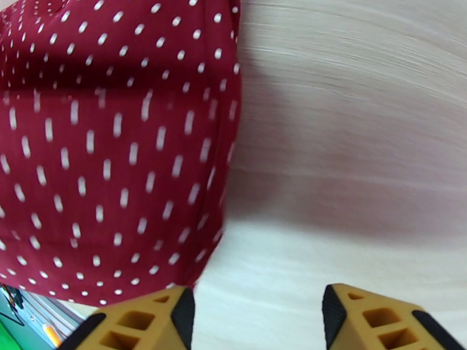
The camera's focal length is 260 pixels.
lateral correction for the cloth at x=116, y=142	left
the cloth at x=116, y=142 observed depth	10.2 cm
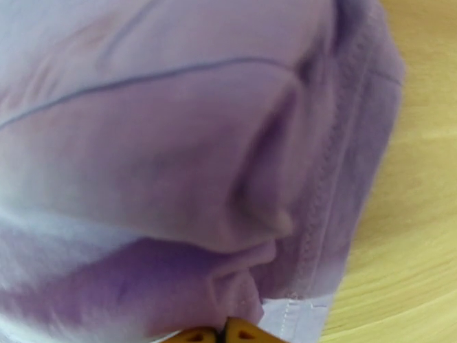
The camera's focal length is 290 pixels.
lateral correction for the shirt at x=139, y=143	left
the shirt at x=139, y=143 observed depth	7.7 cm
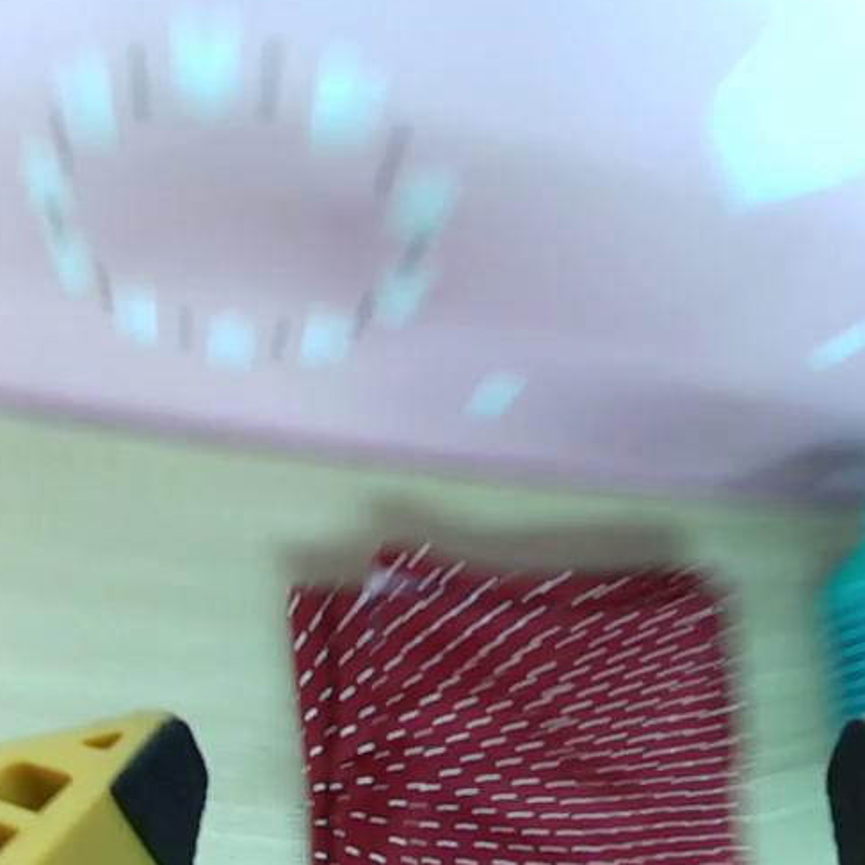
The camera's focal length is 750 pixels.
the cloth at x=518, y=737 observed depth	31.9 cm
